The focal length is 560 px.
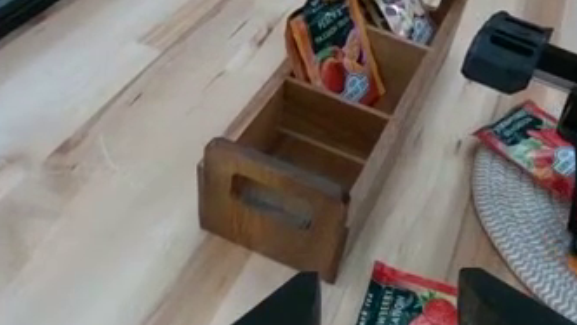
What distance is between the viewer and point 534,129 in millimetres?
364

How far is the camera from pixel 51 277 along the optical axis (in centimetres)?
27.7

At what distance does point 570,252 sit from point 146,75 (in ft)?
0.94

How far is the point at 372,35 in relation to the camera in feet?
1.19

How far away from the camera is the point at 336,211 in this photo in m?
0.25

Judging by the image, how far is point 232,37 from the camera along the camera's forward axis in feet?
1.40

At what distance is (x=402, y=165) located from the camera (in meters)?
0.35

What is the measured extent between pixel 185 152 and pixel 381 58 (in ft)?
0.46

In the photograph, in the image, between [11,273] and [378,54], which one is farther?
[378,54]

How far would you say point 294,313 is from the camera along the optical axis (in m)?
0.08

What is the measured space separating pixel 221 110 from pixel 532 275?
21.3 centimetres

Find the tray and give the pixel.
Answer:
[278,159]

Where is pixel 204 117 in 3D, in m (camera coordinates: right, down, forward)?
(-0.052, -0.028, 0.364)

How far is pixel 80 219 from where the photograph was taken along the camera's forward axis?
302 millimetres

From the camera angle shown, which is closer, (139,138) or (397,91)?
(139,138)

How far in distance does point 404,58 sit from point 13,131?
0.24 metres

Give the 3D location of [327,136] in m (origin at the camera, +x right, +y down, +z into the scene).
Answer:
(0.024, -0.015, 0.333)

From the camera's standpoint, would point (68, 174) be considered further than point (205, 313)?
Yes
